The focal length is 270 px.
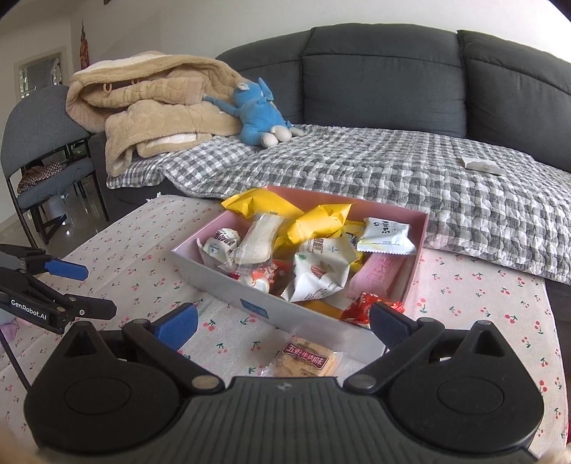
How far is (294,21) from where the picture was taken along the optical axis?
0.906m

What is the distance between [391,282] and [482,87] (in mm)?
769

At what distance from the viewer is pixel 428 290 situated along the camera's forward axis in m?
0.258

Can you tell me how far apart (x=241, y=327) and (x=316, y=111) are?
2.615ft

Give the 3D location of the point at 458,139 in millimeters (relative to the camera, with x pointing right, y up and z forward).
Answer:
(494, 292, 589)

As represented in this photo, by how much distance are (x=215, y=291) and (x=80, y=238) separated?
6.058 feet

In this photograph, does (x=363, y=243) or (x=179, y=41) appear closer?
(x=363, y=243)

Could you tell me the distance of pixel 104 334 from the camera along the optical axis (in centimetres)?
7.5

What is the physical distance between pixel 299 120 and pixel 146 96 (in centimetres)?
57.9

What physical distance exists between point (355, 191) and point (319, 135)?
40.4 centimetres

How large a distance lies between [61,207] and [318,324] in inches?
91.82

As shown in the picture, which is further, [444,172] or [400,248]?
[444,172]

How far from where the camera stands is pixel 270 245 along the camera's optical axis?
264 mm

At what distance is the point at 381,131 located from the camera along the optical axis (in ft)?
2.282

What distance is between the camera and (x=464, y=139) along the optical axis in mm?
583

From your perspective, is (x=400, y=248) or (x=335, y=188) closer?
(x=400, y=248)

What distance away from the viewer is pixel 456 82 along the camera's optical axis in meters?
0.585

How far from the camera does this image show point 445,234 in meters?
0.300

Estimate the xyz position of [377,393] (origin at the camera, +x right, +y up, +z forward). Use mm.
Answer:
(22, -36, 53)

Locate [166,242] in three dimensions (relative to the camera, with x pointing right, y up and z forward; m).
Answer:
(-0.194, 0.001, 0.413)

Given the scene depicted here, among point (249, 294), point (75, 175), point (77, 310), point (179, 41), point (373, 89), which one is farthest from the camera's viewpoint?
point (179, 41)

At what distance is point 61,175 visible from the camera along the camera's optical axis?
81.6cm

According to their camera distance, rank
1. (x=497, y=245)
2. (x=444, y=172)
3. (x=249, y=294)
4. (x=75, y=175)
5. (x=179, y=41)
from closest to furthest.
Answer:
(x=249, y=294) < (x=497, y=245) < (x=444, y=172) < (x=75, y=175) < (x=179, y=41)
